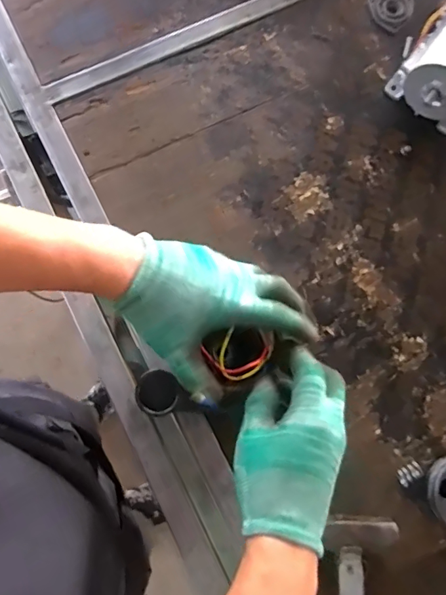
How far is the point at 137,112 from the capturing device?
2.172 feet

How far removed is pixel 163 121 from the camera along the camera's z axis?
0.66 m

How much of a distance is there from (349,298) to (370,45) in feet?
1.29

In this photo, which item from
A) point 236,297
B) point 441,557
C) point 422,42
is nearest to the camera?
point 236,297

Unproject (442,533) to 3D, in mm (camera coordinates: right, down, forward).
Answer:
(266, 288, 578)

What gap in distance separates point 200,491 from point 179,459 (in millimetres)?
45

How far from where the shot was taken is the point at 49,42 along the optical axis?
675 mm

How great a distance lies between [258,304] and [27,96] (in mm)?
504

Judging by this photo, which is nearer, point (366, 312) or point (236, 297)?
point (236, 297)

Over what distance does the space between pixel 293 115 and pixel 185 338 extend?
0.45m

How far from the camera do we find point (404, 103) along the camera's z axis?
68.9 centimetres

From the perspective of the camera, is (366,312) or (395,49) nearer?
(366,312)

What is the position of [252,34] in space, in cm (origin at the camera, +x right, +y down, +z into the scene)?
(4.4, -40.0, 69.9)

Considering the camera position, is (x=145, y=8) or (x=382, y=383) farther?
(x=145, y=8)

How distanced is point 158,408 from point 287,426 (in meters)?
0.24

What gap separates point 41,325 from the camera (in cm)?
125.4

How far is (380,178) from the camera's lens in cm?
66.9

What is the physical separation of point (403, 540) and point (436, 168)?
0.50 metres

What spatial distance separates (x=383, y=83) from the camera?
2.290 feet

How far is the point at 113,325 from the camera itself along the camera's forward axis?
4.081 feet

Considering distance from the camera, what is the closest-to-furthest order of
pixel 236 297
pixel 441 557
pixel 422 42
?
pixel 236 297 < pixel 441 557 < pixel 422 42

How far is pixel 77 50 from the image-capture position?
672mm

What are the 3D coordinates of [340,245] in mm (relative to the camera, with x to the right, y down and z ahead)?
(161, -72, 643)
